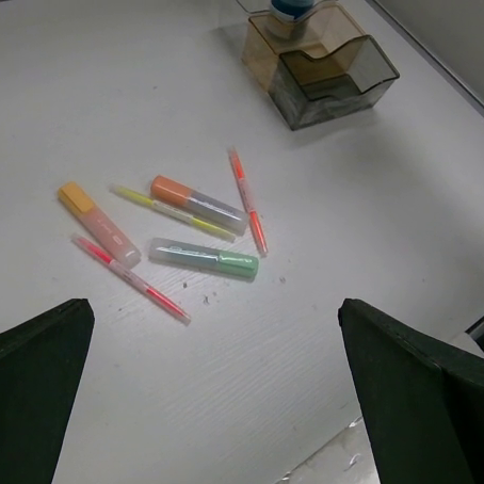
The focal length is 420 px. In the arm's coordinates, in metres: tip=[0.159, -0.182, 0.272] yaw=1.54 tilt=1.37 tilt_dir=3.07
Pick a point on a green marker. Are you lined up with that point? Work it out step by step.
Green marker: pixel (166, 251)
Going straight down, the gripper lands at: (175, 412)
Gap right in the image ≈ -0.019 m
Gap up in the image ≈ 0.159 m
Image right, in the arm's axes = (cos(yaw), sin(yaw)) = (cos(1.54), sin(1.54)) = (0.031, 1.000)
Image up, in the arm's axes = (-sin(yaw), cos(yaw)) = (-1.000, 0.031)
Move = gap right × image right + gap up × image up = -0.019 × (0.031, 1.000) + 0.159 × (-1.000, 0.031) = (-0.160, -0.014) m
New position = tip + move = (0.159, -0.182) + (-0.160, -0.014) = (-0.001, -0.196) m
Length of the move = √((-0.160)² + (-0.014)²) = 0.161 m
Lined up (within 0.02 m)? 0.161 ≥ 0.02, so no
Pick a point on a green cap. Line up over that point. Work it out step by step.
Green cap: pixel (232, 263)
Going straight down, the gripper lands at: (175, 412)
Gap right in the image ≈ 0.051 m
Gap up in the image ≈ 0.149 m
Image right, in the arm's axes = (cos(yaw), sin(yaw)) = (cos(1.54), sin(1.54)) = (0.031, 1.000)
Image up, in the arm's axes = (-sin(yaw), cos(yaw)) = (-1.000, 0.031)
Move = gap right × image right + gap up × image up = 0.051 × (0.031, 1.000) + 0.149 × (-1.000, 0.031) = (-0.147, 0.056) m
New position = tip + move = (0.159, -0.182) + (-0.147, 0.056) = (0.012, -0.126) m
Length of the move = √((-0.147)² + 0.056²) = 0.157 m
Lined up to begin with (within 0.02 m)? 0.157 ≥ 0.02, so no
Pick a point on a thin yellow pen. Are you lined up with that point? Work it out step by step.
Thin yellow pen: pixel (133, 196)
Going straight down, the gripper lands at: (175, 412)
Gap right in the image ≈ -0.060 m
Gap up in the image ≈ 0.227 m
Image right, in the arm's axes = (cos(yaw), sin(yaw)) = (cos(1.54), sin(1.54)) = (0.031, 1.000)
Image up, in the arm's axes = (-sin(yaw), cos(yaw)) = (-1.000, 0.031)
Move = gap right × image right + gap up × image up = -0.060 × (0.031, 1.000) + 0.227 × (-1.000, 0.031) = (-0.229, -0.053) m
New position = tip + move = (0.159, -0.182) + (-0.229, -0.053) = (-0.070, -0.235) m
Length of the move = √((-0.229)² + (-0.053)²) = 0.235 m
Lined up (within 0.02 m)? 0.235 ≥ 0.02, so no
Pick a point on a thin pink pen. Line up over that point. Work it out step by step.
Thin pink pen: pixel (93, 249)
Going straight down, the gripper lands at: (175, 412)
Gap right in the image ≈ -0.094 m
Gap up in the image ≈ 0.156 m
Image right, in the arm's axes = (cos(yaw), sin(yaw)) = (cos(1.54), sin(1.54)) = (0.031, 1.000)
Image up, in the arm's axes = (-sin(yaw), cos(yaw)) = (-1.000, 0.031)
Move = gap right × image right + gap up × image up = -0.094 × (0.031, 1.000) + 0.156 × (-1.000, 0.031) = (-0.159, -0.089) m
New position = tip + move = (0.159, -0.182) + (-0.159, -0.089) = (0.000, -0.271) m
Length of the move = √((-0.159)² + (-0.089)²) = 0.182 m
Lined up to begin with (within 0.02 m)? 0.182 ≥ 0.02, so no
